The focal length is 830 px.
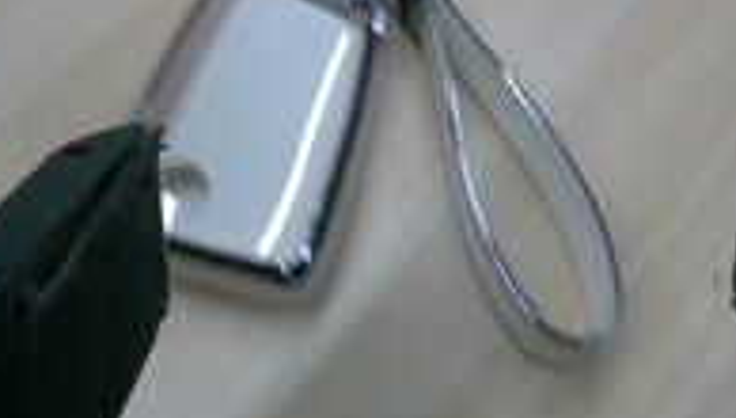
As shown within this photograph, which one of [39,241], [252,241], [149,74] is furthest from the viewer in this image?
[149,74]

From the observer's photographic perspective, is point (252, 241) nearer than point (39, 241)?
No

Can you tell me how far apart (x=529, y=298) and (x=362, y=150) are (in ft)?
0.132

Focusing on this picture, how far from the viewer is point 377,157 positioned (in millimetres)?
161

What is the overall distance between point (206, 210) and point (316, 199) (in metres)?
0.019

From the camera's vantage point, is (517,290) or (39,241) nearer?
(39,241)

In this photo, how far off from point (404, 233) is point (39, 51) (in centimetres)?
8.5

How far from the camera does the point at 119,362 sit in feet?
0.278

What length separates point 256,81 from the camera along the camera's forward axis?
15.4 centimetres

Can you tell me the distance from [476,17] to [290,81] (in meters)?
0.047

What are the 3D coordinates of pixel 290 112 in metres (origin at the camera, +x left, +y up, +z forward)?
(0.014, 0.018, 0.152)

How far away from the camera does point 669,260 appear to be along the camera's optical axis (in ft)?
0.503

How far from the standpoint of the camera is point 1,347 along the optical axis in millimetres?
66

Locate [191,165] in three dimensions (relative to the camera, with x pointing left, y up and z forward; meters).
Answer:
(0.031, 0.008, 0.148)

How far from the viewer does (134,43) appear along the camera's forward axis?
6.76 inches

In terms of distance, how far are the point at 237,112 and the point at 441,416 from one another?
0.064m

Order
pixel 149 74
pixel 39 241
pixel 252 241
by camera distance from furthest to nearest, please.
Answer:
pixel 149 74, pixel 252 241, pixel 39 241

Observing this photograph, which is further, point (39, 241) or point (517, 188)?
point (517, 188)

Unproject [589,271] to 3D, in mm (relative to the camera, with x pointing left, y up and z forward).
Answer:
(-40, -11, 150)

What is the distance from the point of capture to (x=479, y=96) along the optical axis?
16.5 cm

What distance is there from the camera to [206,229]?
14.4 cm

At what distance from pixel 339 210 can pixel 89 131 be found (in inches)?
2.18

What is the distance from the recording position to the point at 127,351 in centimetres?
8.7
